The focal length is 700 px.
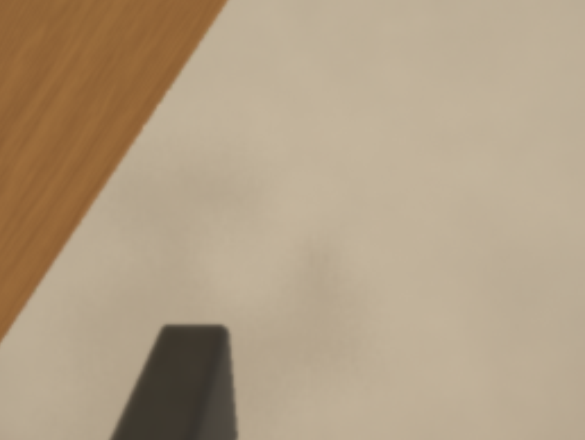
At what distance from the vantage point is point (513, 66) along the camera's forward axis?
0.349 meters

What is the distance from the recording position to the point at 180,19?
144.2cm

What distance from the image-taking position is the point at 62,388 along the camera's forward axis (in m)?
0.435

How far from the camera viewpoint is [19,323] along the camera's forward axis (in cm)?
44.6

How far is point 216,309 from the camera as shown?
40.1cm

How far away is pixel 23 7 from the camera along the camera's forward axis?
1569mm

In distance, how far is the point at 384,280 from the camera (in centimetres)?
36.9

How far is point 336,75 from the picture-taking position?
1.247 feet
